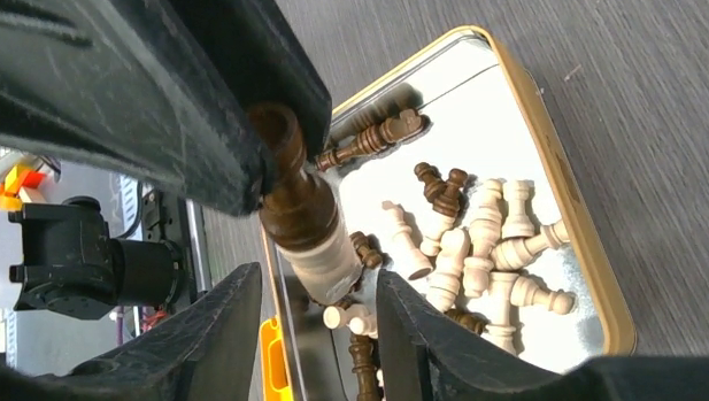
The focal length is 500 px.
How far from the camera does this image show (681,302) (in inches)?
9.24

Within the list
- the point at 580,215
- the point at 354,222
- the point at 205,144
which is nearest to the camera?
the point at 205,144

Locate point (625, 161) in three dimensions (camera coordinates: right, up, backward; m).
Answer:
(0.137, 0.019, -0.260)

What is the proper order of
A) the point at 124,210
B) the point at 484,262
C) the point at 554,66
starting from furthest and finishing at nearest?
1. the point at 124,210
2. the point at 554,66
3. the point at 484,262

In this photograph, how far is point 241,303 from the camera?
0.370 ft

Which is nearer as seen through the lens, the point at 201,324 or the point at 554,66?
the point at 201,324

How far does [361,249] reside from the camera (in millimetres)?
331

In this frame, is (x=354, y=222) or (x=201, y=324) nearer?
(x=201, y=324)

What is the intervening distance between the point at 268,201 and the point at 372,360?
0.245 metres

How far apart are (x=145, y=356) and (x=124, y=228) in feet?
1.732

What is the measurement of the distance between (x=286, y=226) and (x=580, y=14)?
0.847 ft

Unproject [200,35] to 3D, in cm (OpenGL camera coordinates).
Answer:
(-2.8, 3.0, -8.9)

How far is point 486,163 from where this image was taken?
302 mm

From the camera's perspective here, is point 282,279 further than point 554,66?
Yes

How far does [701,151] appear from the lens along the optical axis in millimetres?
242

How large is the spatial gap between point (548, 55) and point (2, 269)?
391 mm

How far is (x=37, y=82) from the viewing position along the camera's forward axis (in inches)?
3.39

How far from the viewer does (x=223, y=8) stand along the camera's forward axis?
86 mm

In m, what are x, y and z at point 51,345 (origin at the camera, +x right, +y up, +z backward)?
(-0.408, -0.194, -0.633)

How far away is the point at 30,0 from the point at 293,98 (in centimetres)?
4.4

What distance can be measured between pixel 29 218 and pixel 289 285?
0.216m

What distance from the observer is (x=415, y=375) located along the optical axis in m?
0.079

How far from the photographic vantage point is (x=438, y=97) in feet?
1.078
